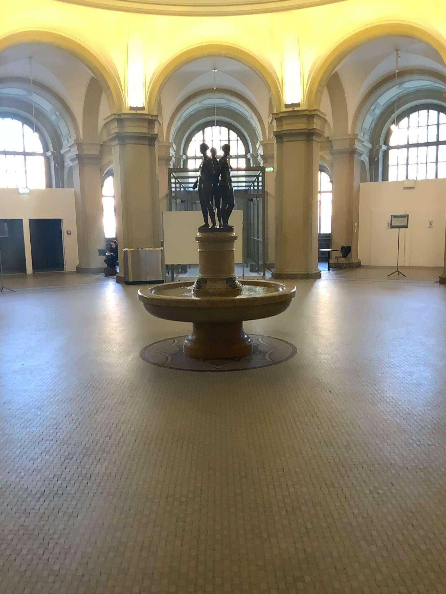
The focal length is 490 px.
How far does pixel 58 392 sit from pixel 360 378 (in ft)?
9.52

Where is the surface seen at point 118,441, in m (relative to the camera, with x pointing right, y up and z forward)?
(-0.75, -1.10, 3.60)

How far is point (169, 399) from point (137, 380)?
0.65m

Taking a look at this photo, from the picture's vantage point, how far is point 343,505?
107 inches

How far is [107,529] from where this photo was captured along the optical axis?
255cm

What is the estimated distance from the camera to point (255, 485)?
295 centimetres

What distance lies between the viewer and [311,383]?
480cm

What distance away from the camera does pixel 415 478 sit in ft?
9.90

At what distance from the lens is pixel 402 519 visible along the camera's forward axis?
2586mm

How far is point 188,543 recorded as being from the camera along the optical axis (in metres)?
2.43

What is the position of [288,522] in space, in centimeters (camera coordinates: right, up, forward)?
(35, -121, 258)

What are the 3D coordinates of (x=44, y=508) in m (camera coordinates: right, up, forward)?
(-0.99, -1.22, 2.76)

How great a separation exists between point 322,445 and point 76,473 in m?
1.67

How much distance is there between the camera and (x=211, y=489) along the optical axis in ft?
9.55

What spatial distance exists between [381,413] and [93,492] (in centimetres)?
234

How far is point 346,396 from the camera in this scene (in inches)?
173
